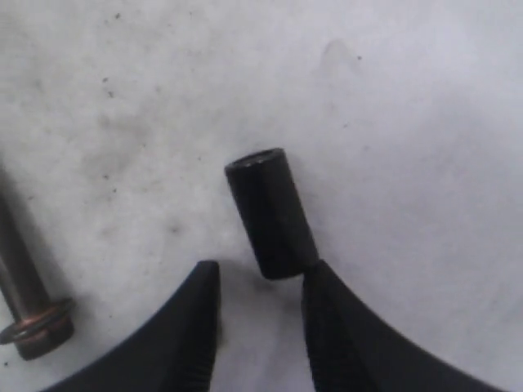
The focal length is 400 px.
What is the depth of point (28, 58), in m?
0.11
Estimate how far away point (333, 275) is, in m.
0.10
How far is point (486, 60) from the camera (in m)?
0.12
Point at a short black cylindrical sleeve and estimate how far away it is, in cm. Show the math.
Location: (272, 211)
Endpoints: (243, 224), (301, 205)
Size in the image = √((301 − 243)² + (224 − 205)²) = 61 px
Physical size ≈ 1.7 cm
Depth = focal length × physical size / size in the image = 400 × 1.7 / 61 = 11.1 cm
